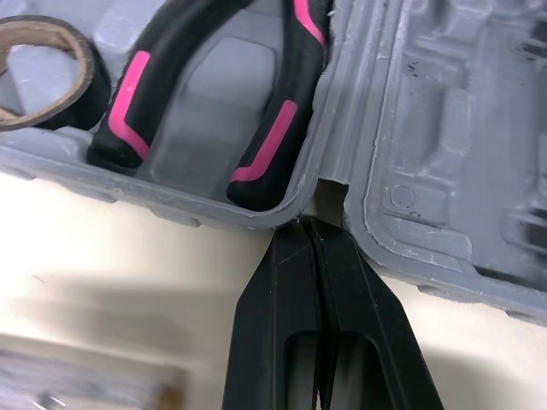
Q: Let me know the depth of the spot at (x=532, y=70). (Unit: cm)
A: approximately 11.8 cm
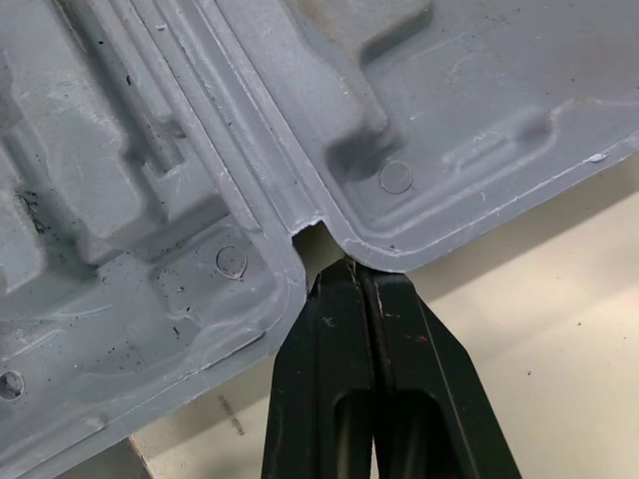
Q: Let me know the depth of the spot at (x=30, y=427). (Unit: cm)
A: approximately 9.4 cm
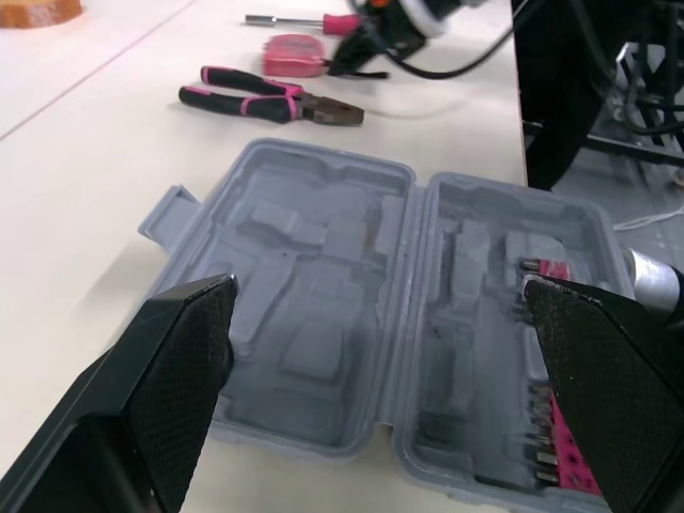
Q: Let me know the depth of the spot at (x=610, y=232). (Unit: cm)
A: approximately 26.4 cm
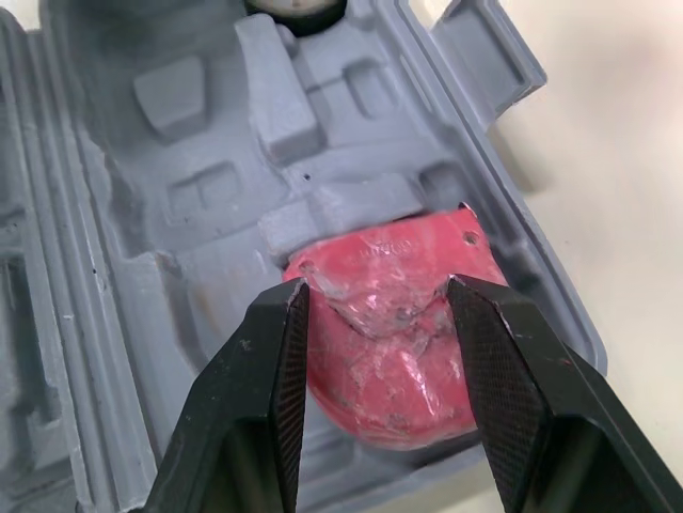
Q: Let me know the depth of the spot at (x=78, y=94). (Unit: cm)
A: approximately 14.3 cm
